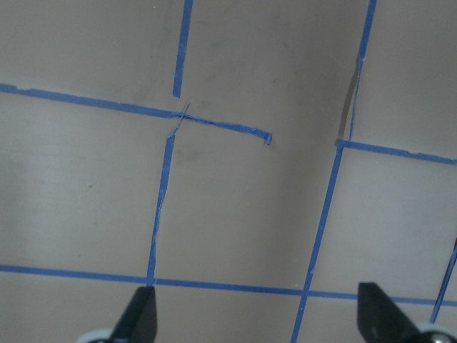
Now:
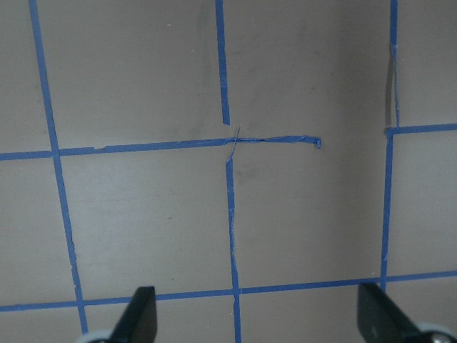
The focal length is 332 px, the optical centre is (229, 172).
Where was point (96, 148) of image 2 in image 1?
[19, 88]
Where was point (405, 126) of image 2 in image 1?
[356, 141]
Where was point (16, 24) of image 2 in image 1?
out of view
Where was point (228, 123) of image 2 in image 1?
[177, 96]
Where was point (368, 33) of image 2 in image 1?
[340, 39]
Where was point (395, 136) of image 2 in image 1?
[345, 149]
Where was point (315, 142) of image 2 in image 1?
[266, 138]
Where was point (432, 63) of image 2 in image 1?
[393, 85]
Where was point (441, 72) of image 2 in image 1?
[400, 96]
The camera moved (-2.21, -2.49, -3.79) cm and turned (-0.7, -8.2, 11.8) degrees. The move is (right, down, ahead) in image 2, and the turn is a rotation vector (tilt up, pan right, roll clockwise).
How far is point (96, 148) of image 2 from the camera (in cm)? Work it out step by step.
Match in image 1: (19, 88)
Lens distortion: small
With the camera's turn undone = (19, 88) rotated by (0.7, 8.2, -11.8) degrees = (68, 127)
Shift in x = 68 - 96 = -28 px
Pixels from centre = 68 - 229 = -161 px
Depth = (focal length * move right - pixels from centre * move ahead) / shift = (332 * (-2.21) - (-161) * (-3.79)) / (-28) = (-733.72 - 610.19) / (-28) = -1343.91 / (-28) = 48.0 cm
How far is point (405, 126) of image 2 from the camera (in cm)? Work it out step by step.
Match in image 1: (356, 141)
Lens distortion: small
With the camera's turn undone = (356, 141) rotated by (0.7, 8.2, -11.8) degrees = (404, 103)
Shift in y = 103 - 126 = -23 px
Pixels from centre = 103 - 172 = -69 px
Depth = (focal length * move down - pixels from centre * move ahead) / shift = (332 * (-2.49) - (-69) * (-3.79)) / (-23) = (-826.68 - 261.51) / (-23) = -1088.19 / (-23) = 47.3 cm
